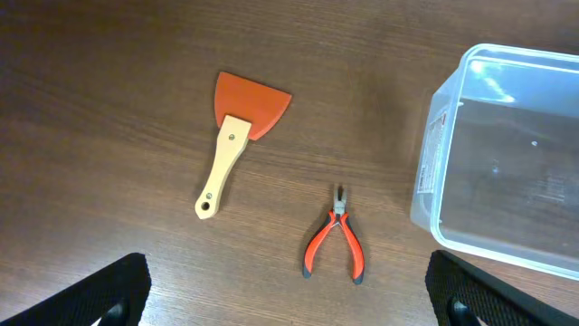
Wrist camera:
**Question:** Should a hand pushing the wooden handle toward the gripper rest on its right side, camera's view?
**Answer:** No.

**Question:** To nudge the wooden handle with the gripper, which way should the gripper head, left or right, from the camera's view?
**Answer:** Left.

